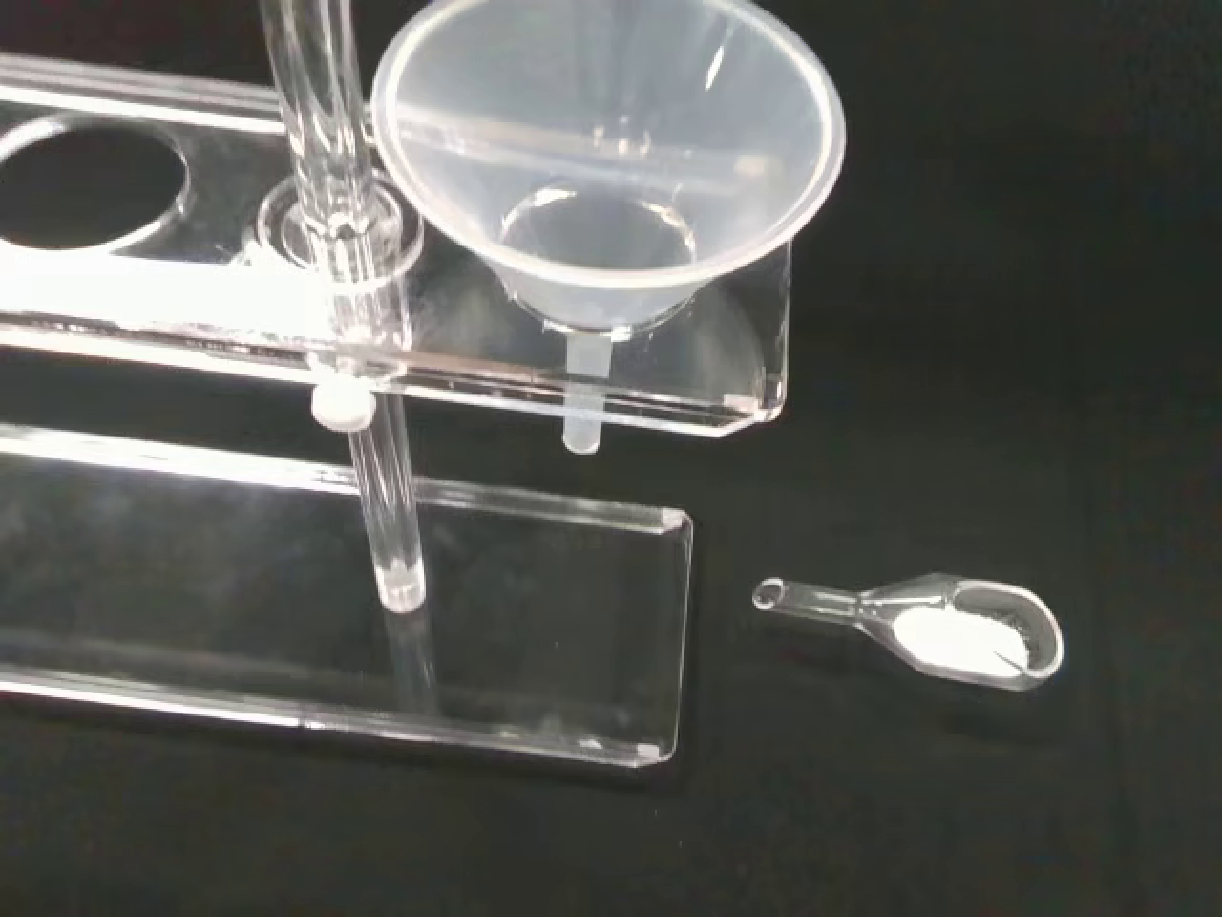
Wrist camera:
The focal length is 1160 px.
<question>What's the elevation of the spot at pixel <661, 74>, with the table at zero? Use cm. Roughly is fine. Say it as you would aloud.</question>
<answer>Twenty-one centimetres.</answer>
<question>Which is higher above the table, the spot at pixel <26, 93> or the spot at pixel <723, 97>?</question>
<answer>The spot at pixel <723, 97>.</answer>
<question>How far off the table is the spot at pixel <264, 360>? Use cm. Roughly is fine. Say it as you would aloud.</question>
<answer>Eighteen centimetres.</answer>
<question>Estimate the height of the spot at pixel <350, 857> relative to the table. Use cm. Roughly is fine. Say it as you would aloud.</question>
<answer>Zero centimetres.</answer>
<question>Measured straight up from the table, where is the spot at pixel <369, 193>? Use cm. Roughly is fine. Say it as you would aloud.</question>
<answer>Nineteen centimetres.</answer>
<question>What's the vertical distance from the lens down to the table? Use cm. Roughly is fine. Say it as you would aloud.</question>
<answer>Thirty-seven centimetres.</answer>
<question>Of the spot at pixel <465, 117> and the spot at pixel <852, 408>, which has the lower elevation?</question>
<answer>The spot at pixel <852, 408>.</answer>
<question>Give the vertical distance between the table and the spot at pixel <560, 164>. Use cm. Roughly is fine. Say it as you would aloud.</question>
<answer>Nineteen centimetres.</answer>
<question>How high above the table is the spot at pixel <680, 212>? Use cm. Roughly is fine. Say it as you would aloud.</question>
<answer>Nineteen centimetres.</answer>
